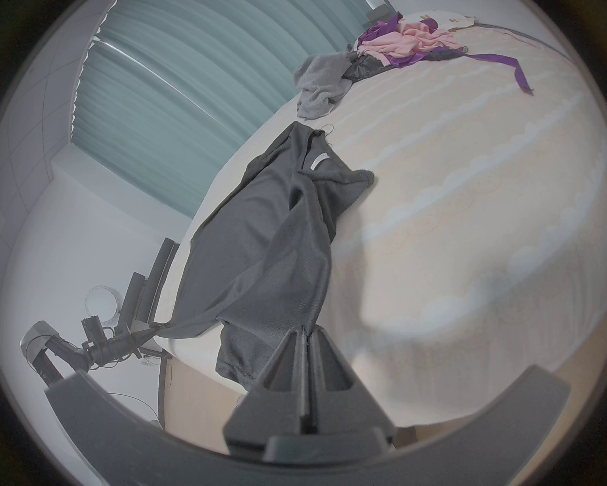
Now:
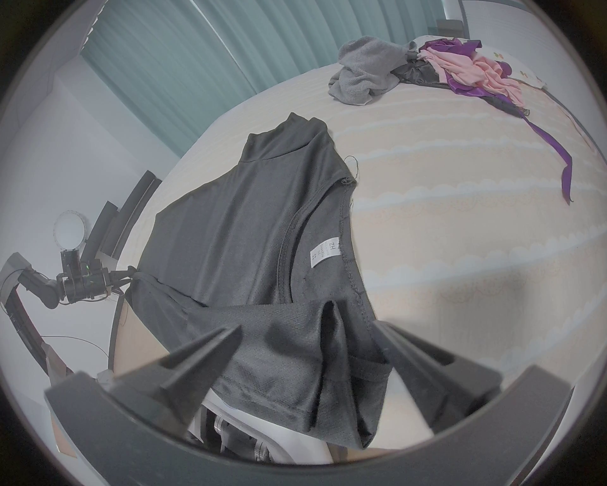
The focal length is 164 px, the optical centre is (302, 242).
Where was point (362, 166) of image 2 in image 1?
[339, 155]
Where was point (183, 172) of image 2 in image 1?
[198, 226]
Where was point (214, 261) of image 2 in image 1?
[236, 277]
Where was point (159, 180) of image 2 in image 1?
[178, 244]
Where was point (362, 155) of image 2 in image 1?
[336, 147]
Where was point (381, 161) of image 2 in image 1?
[352, 144]
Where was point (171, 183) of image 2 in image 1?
[190, 239]
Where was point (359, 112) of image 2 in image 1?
[327, 120]
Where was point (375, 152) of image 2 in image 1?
[346, 140]
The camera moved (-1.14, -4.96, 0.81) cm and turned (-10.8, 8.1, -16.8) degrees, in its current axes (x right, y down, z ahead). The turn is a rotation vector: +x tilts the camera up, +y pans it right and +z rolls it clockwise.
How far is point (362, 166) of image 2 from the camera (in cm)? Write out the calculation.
Same point in image 1: (339, 155)
Lens distortion: too large to triangulate
Estimated depth ≈ 17.9 cm
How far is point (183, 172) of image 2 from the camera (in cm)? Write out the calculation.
Same point in image 1: (198, 226)
Lens distortion: too large to triangulate
Estimated depth ≈ 56.0 cm
